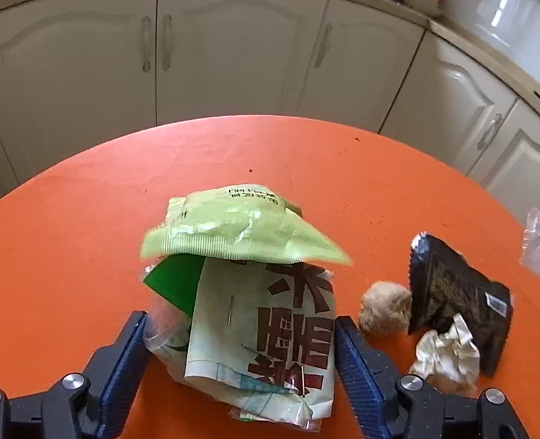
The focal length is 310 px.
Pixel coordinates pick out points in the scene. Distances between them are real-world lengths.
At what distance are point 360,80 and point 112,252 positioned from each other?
95.0cm

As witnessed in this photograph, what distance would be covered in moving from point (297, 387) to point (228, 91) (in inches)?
30.58

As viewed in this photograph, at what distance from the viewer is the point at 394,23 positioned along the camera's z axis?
0.77 metres

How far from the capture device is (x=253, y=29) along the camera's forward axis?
655 millimetres

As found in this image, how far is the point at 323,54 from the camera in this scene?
78.2cm

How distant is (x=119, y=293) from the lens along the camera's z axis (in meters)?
0.15

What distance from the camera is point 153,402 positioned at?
12.0cm

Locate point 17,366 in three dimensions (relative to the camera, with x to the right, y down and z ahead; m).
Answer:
(-0.126, 0.073, 0.111)

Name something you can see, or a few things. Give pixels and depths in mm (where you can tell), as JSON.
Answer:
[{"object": "brownish crumpled ball", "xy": [385, 315]}, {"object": "light green wrapper", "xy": [235, 230], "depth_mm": 97}, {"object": "white paper bag", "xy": [265, 330], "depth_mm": 103}, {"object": "black foil packet", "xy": [455, 295]}, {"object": "crumpled white tissue", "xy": [448, 358]}, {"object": "round table", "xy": [40, 270], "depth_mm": 146}]

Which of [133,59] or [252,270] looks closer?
[252,270]

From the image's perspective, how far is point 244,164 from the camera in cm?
22.7

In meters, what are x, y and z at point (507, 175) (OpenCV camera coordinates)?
(0.687, -0.139, 0.732)

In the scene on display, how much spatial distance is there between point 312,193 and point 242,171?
5.1 centimetres

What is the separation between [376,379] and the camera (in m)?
0.08

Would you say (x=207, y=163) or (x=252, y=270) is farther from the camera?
(x=207, y=163)

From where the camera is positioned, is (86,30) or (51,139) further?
(51,139)

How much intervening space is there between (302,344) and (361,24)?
2.944ft

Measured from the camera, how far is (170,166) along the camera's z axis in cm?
21.3
